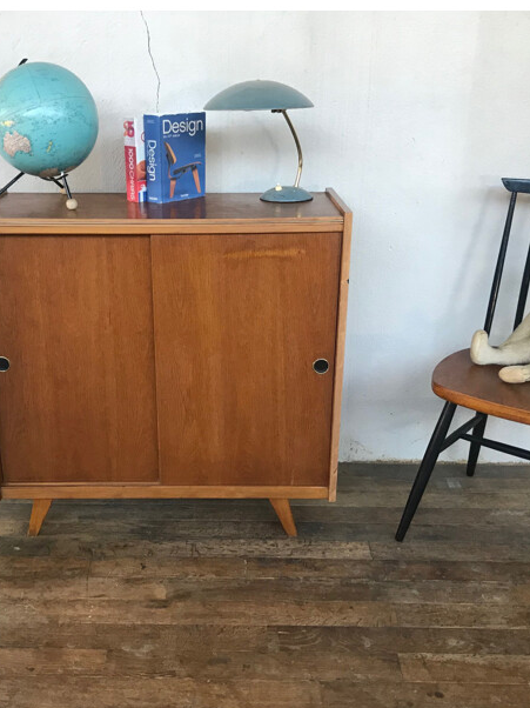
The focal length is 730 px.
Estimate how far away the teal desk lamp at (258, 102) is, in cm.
195.9
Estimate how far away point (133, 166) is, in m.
2.10
